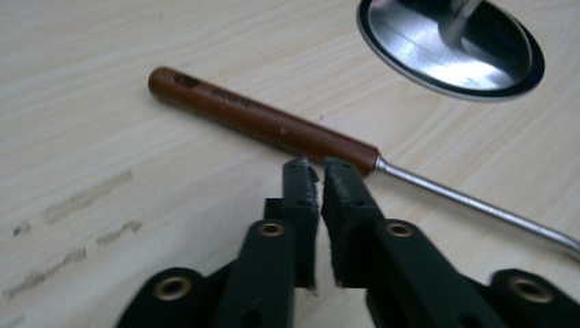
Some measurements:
Carrying the brown wooden handle to the thin steel shaft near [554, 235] means a horizontal move to the right in the frame.
The brown wooden handle is the target; the vertical direction the thin steel shaft needs to travel in the image is up.
